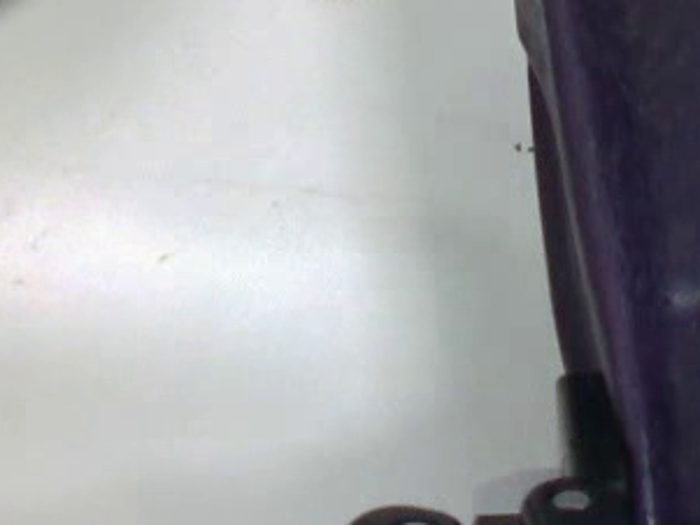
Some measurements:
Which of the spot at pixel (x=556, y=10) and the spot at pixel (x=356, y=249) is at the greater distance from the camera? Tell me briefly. The spot at pixel (x=356, y=249), by depth.
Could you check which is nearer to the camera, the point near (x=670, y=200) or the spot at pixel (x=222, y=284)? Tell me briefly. The point near (x=670, y=200) is in front.
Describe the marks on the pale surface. small dark specks and faint smudges
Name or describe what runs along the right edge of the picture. a dark purple object
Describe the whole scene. A pale, mostly empty surface with a soft bright glare fills most of the view. A dark purple object runs down the right side, and dark rounded parts, probably the gripper's, show at the bottom. The image is rather blurry.
